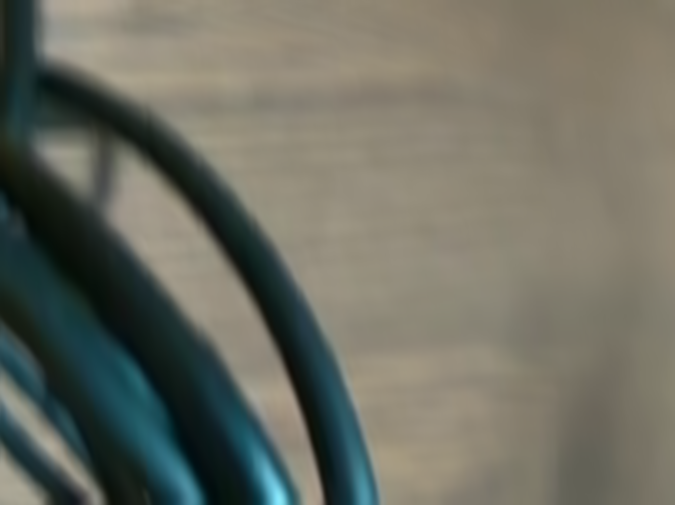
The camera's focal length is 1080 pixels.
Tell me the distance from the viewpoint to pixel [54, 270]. Relative to the camera, pixel [54, 270] sits at a depth of 91 millimeters.
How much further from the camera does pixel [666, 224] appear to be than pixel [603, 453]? Compared with pixel [603, 453], pixel [666, 224] is farther from the lens by 96 millimeters.
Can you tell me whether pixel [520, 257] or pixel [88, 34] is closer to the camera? Of pixel [520, 257] and pixel [88, 34], the lower depth value goes to pixel [88, 34].
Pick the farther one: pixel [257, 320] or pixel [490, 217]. Of pixel [257, 320] and pixel [490, 217], the one with the larger depth is pixel [490, 217].
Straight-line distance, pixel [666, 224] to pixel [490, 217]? Between pixel [666, 224] and pixel [490, 217], the distance is 196 millimeters.
